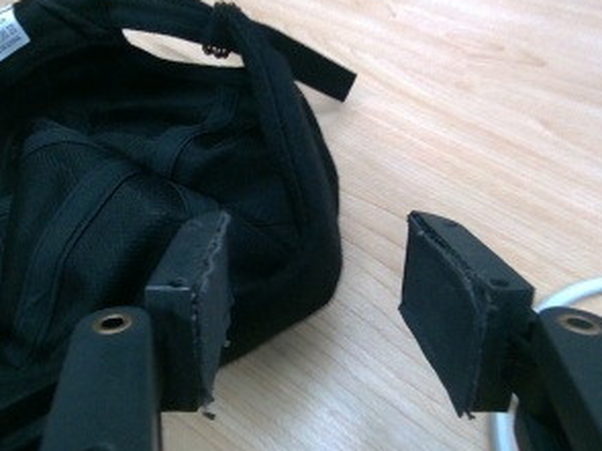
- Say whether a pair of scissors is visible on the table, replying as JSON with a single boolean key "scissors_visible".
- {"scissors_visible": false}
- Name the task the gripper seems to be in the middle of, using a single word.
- Grasping
- What's the camera's distance to the spot at pixel (241, 127)? Tell me briefly.
- Roughly 19.9 cm.
- Could you estimate how far the spot at pixel (405, 143) is from the camera? Tell me briefly.
- Somewhere near 22.6 cm.
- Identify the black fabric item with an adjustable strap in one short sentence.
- It is a black cap.
